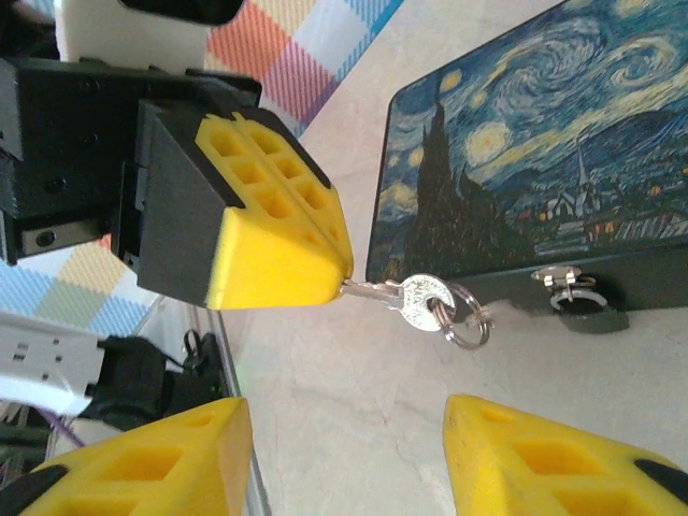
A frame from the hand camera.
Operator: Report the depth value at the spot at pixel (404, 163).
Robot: Maybe 30.9 cm.
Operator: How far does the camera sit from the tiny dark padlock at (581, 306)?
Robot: Maybe 22.8 cm.
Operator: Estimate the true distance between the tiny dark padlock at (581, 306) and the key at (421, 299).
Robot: Best guess: 15.2 cm.
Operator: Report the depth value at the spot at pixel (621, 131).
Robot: The depth is 20.5 cm.
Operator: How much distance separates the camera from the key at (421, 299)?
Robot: About 12.1 cm.
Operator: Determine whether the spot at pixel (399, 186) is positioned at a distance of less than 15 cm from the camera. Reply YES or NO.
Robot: NO
